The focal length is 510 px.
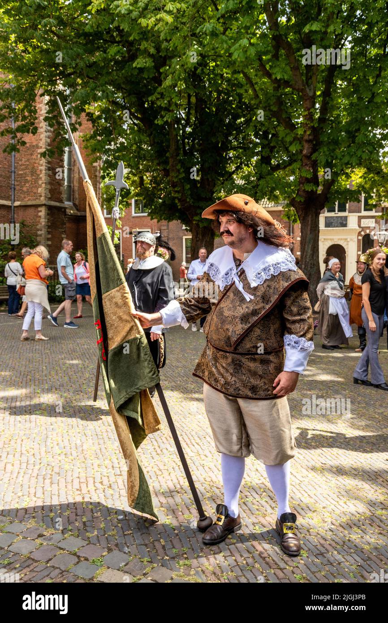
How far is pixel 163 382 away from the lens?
7.70 m

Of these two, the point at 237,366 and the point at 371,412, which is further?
the point at 371,412

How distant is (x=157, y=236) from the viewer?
7.93 metres

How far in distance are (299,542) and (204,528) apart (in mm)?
604

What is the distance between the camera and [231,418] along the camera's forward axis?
3.16 m

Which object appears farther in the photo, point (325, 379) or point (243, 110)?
point (243, 110)

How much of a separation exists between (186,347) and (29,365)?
11.9 feet

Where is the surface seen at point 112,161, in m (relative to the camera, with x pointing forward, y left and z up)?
(15.45, 2.47, 4.52)

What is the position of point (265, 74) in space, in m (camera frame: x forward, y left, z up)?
(13.34, -1.85, 6.18)

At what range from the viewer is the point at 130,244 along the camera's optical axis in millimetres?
42188

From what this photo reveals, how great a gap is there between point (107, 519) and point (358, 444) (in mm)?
2861

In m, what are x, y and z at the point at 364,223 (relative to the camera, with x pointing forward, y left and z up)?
(37.41, -12.46, 6.43)

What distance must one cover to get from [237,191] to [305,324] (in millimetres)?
12903

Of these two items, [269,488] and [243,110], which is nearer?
[269,488]

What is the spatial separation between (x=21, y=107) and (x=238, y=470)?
16.2 m

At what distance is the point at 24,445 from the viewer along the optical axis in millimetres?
4859

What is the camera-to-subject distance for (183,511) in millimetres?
3607

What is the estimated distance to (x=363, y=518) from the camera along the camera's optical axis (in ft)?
11.6

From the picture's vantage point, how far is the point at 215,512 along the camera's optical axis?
3.50 metres

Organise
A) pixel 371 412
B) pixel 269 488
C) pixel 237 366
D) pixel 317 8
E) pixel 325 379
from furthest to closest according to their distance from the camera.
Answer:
pixel 317 8
pixel 325 379
pixel 371 412
pixel 269 488
pixel 237 366

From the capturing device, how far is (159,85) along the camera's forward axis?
619 inches

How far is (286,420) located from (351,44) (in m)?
12.9

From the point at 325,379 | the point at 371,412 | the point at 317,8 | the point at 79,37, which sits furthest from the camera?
the point at 79,37
